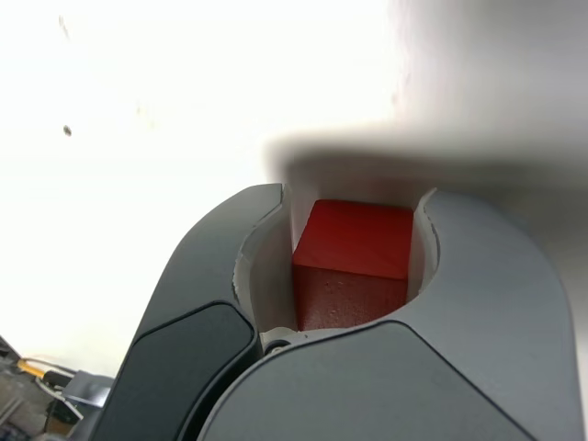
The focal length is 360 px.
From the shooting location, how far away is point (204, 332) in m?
0.069

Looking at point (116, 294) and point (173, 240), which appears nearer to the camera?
point (173, 240)

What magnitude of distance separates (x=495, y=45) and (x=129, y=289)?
25.9 cm

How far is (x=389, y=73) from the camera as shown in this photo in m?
0.115

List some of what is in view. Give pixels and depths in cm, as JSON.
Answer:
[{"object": "red cube", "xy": [354, 260], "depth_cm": 11.7}]

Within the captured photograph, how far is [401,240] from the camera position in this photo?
123mm

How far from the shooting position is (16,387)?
9.801ft

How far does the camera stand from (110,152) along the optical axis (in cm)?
17.7

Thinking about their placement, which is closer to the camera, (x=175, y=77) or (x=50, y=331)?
(x=175, y=77)

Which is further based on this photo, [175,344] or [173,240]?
[173,240]

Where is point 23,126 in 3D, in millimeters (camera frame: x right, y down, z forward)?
(-139, -49, 184)

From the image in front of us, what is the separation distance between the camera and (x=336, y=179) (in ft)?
0.481

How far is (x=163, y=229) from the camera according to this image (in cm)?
20.3

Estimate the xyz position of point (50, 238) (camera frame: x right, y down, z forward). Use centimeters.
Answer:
(-16.8, 1.2, 24.9)

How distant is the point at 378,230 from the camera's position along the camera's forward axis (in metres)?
0.129

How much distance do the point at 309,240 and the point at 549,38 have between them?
90 mm

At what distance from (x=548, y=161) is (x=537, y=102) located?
0.022 metres
